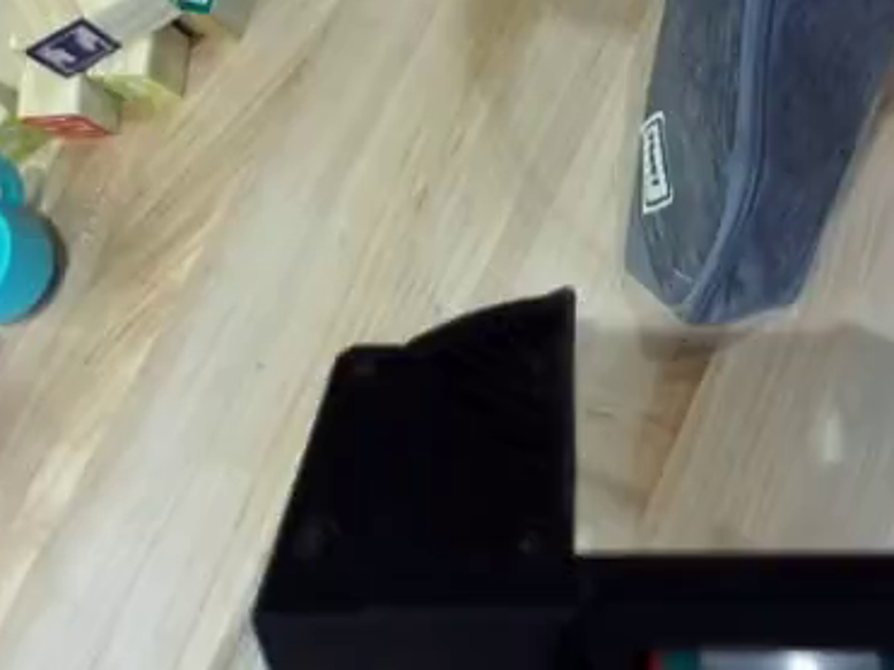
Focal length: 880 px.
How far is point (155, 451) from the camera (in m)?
0.384
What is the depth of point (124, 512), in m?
0.380
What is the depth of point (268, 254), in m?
0.397
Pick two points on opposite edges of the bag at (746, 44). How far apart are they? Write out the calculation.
True size: about 9.3 cm
Edge pixels: (662, 23), (880, 78)
Size in pixels = sqrt((880 - 662)^2 + (78 - 23)^2) = 225 px
